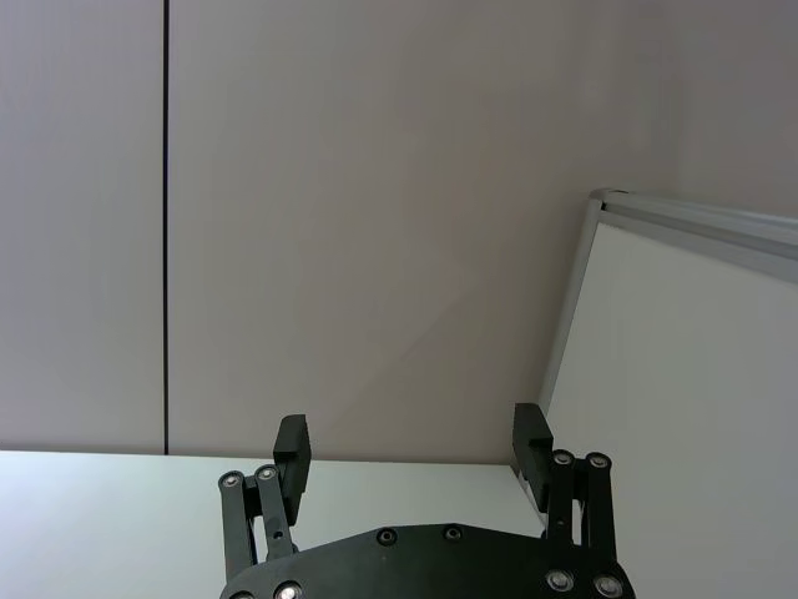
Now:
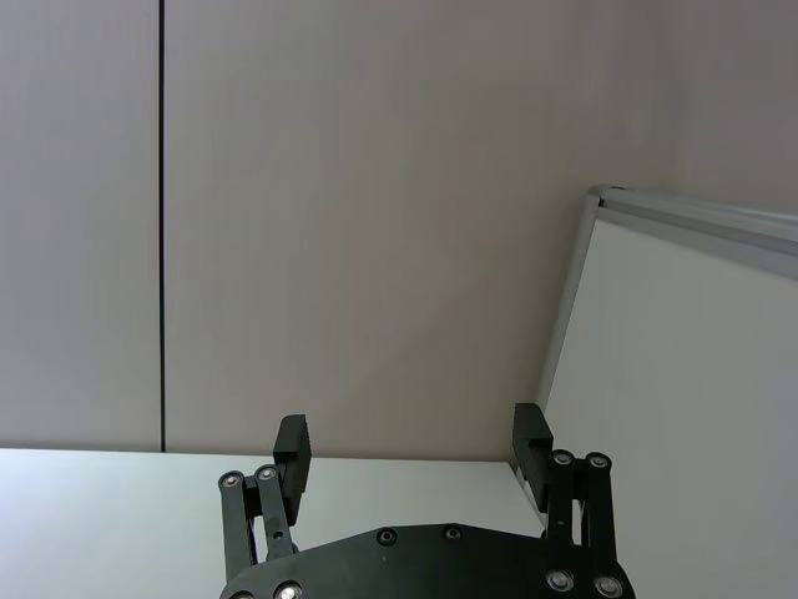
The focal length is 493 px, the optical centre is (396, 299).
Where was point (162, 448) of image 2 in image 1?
[165, 451]
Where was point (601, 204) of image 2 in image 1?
[603, 207]
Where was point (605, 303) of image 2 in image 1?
[607, 306]
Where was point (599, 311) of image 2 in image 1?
[600, 314]
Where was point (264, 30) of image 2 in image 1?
[268, 32]
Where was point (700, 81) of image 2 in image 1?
[702, 85]
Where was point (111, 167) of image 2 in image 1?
[114, 168]
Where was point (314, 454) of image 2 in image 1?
[314, 456]
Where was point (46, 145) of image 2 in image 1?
[49, 146]
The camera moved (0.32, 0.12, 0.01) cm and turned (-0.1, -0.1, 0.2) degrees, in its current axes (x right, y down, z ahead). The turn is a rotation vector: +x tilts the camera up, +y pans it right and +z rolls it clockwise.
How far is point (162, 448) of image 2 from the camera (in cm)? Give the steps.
In image 1: (165, 451)
Lens distortion: small
Without the rotation = (165, 451) rotated by (0.1, 0.1, -0.2) degrees = (167, 451)
Parallax in x = 167 − 162 = 5 px, too small to triangulate
Estimated depth ≈ 56.8 cm
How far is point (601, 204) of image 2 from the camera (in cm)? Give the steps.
In image 1: (603, 207)
Lens distortion: small
Without the rotation = (603, 207) rotated by (0.1, 0.1, -0.2) degrees = (604, 205)
Parallax in x = 604 − 601 = 3 px, too small to triangulate
Estimated depth ≈ 49.4 cm
